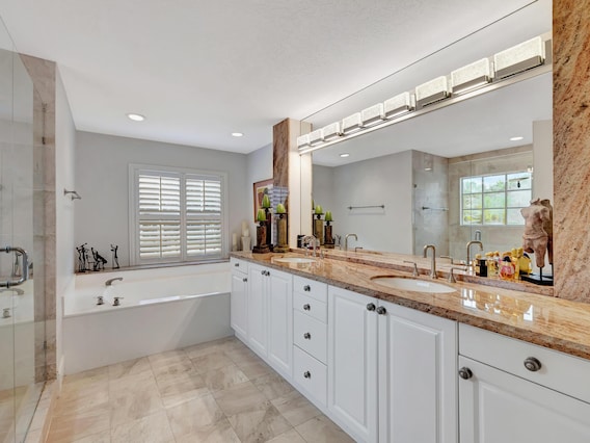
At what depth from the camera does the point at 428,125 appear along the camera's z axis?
1.99 metres

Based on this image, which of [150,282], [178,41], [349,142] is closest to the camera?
[178,41]

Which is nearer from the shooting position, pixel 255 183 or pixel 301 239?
pixel 301 239

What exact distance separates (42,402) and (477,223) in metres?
2.91

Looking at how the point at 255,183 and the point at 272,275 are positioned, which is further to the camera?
the point at 255,183

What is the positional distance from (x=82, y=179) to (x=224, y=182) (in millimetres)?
1791

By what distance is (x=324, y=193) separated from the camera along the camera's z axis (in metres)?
2.93

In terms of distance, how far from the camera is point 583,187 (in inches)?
46.1

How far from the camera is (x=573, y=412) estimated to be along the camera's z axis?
807 mm

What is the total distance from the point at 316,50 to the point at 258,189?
2.73m

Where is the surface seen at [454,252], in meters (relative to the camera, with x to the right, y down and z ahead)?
(1.01, 0.19, 1.81)

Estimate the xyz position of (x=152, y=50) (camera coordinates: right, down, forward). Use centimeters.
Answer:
(-91, -110, 186)

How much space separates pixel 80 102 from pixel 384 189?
2.87 meters

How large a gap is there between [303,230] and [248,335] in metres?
1.19

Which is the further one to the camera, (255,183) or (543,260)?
(255,183)

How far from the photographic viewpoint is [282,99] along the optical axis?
2.61m

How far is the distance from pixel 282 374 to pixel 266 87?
232 cm

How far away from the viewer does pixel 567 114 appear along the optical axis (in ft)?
3.97

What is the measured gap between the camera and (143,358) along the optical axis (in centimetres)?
267

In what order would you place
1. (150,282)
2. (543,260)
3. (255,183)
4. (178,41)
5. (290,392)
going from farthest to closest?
(255,183) → (150,282) → (290,392) → (178,41) → (543,260)

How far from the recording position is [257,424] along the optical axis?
70.6 inches

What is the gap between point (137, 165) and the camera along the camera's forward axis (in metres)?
3.90

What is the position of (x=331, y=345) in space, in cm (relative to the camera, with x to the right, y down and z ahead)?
(22, 74, 171)
